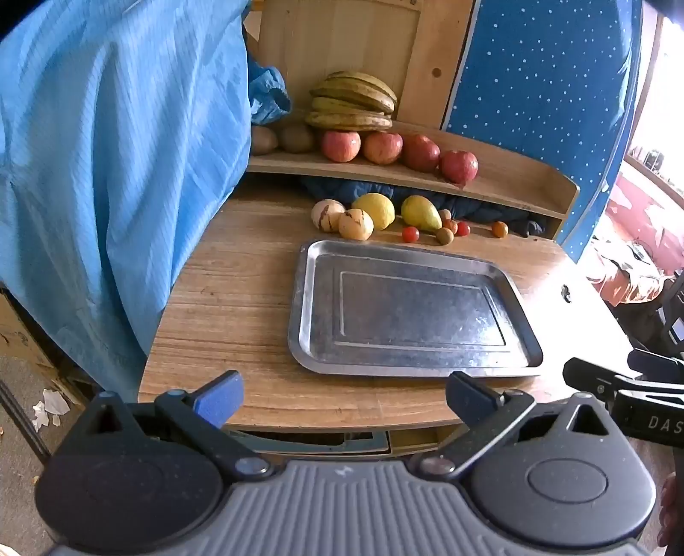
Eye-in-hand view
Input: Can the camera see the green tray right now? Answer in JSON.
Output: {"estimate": false}
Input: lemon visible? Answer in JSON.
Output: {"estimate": true}
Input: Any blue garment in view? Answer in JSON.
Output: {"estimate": true}
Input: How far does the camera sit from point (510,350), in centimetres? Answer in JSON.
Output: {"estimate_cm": 34.4}
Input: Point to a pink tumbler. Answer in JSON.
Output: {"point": null}
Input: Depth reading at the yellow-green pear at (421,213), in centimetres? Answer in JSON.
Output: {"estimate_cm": 47.3}
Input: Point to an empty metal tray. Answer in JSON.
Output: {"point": [411, 261]}
